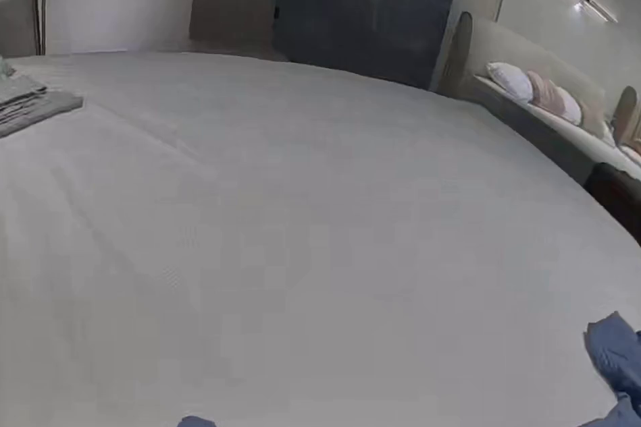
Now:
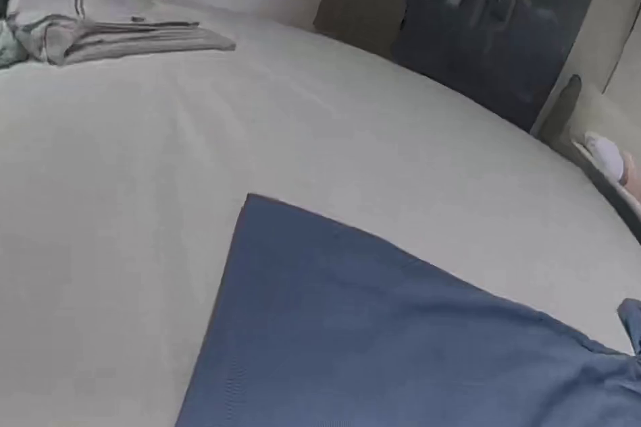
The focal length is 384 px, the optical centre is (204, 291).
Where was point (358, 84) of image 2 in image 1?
[211, 103]
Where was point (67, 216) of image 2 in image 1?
out of view
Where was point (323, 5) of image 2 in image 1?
[194, 14]
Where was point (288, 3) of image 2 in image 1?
[161, 20]
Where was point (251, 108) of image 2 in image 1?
[83, 179]
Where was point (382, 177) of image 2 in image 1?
[214, 213]
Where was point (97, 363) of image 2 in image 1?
out of view
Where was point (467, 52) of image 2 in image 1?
[350, 20]
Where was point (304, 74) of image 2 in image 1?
[151, 112]
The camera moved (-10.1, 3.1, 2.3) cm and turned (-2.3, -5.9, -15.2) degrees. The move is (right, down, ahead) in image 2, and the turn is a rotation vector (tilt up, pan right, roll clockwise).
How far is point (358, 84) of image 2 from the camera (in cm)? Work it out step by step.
Same point in image 1: (211, 103)
Lens distortion: too large to triangulate
Depth ~ 55.8 cm
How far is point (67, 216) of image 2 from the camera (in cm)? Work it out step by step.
Same point in image 1: out of view, so can't triangulate
Depth ~ 21.5 cm
